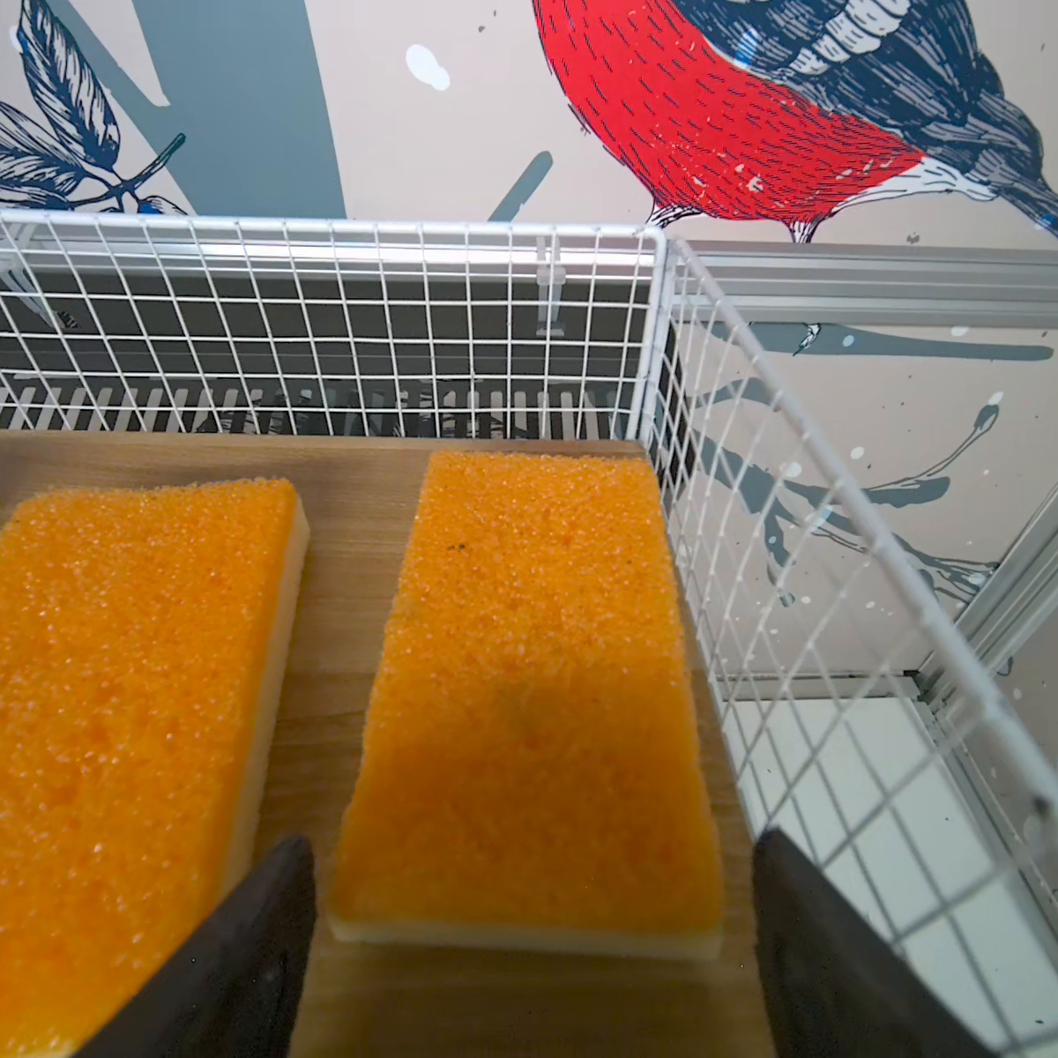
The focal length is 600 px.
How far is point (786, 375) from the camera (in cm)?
43.4
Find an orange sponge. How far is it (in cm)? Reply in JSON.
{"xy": [535, 698], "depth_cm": 12.4}
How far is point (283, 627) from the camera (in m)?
0.147
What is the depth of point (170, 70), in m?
0.308
